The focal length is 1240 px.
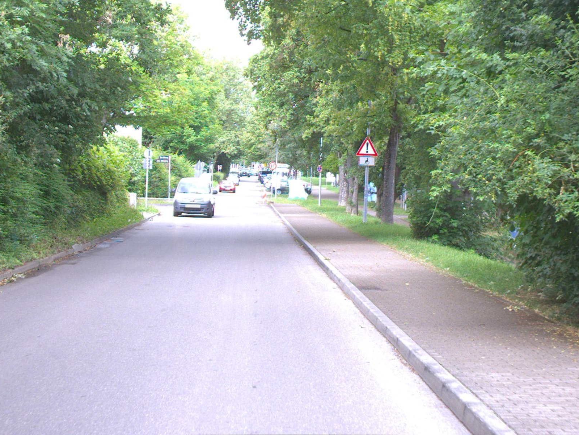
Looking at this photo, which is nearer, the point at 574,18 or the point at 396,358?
the point at 396,358

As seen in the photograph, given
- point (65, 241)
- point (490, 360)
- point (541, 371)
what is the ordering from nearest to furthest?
point (541, 371) < point (490, 360) < point (65, 241)

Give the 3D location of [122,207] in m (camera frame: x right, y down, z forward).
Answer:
(-5.79, -0.33, 42.93)

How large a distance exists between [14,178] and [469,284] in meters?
8.77

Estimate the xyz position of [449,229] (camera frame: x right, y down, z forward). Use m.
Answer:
(4.47, 0.34, 34.66)

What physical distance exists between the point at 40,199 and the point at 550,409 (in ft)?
53.8

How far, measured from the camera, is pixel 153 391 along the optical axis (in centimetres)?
969

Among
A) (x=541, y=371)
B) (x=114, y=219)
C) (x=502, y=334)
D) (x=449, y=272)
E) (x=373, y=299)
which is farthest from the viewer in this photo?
(x=114, y=219)

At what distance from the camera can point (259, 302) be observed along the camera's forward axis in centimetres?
1764

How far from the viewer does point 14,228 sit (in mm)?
23161

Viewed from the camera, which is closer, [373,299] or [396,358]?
[396,358]

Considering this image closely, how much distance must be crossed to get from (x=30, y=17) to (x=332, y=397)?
11.6 m

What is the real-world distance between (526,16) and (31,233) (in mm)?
11249

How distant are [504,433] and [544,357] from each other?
12.3ft

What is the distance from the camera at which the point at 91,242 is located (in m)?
30.2

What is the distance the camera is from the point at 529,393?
360 inches

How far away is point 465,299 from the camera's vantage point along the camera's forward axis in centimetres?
1690

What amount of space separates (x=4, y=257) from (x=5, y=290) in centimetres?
360

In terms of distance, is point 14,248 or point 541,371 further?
point 14,248

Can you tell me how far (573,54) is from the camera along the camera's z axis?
1195 cm

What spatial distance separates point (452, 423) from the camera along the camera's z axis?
862 cm

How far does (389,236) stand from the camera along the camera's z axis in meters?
34.6

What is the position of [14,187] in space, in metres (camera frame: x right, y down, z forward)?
(-5.07, -0.55, 22.86)
